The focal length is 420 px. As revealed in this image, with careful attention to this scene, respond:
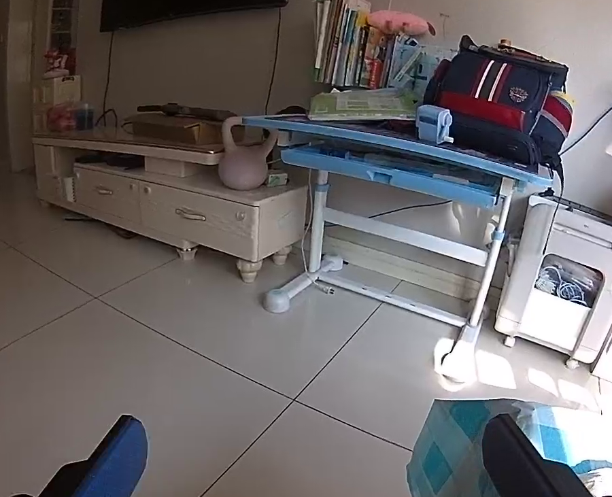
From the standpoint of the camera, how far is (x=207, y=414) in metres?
0.881

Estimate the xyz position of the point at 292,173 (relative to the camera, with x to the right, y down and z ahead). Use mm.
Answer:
(-50, -282, 1566)

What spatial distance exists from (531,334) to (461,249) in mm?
353

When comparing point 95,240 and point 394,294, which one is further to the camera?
point 95,240

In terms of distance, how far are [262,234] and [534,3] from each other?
1213 millimetres

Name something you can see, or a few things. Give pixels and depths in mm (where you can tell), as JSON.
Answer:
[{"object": "TV cabinet", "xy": [173, 199], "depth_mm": 1509}, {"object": "blue desk", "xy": [402, 159]}, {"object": "white appliance", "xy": [566, 282], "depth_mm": 1073}, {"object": "floor", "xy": [77, 350], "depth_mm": 1039}]

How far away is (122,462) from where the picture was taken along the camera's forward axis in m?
0.087

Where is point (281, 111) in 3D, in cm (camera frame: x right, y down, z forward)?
(-9.6, -53.8, 157.8)

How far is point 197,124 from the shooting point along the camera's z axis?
142.0 centimetres

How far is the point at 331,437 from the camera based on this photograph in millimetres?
851

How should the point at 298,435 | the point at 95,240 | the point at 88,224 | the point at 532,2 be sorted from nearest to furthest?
the point at 298,435 < the point at 532,2 < the point at 95,240 < the point at 88,224

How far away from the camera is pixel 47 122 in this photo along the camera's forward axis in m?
2.005

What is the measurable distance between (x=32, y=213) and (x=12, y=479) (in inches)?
74.45

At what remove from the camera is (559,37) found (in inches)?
41.04

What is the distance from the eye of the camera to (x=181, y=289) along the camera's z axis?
138.7cm

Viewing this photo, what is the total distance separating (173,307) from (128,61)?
152.0cm

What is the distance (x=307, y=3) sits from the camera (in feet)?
4.666

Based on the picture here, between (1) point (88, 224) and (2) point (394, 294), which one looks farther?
(1) point (88, 224)
